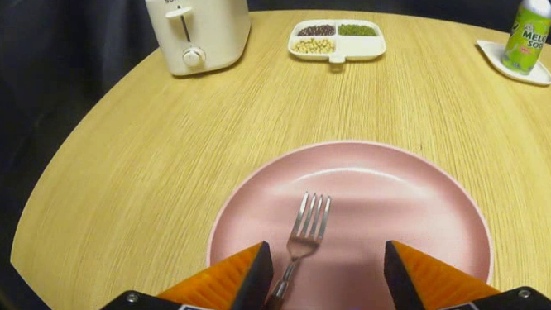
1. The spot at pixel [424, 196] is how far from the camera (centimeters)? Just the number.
20.4
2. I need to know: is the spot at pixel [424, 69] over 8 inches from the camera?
Yep
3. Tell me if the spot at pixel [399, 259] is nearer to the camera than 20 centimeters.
Yep
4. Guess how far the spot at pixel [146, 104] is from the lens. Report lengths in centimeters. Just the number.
38.2
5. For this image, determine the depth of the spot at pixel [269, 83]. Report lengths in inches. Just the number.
14.5
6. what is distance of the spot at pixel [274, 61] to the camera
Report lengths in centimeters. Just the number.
41.0
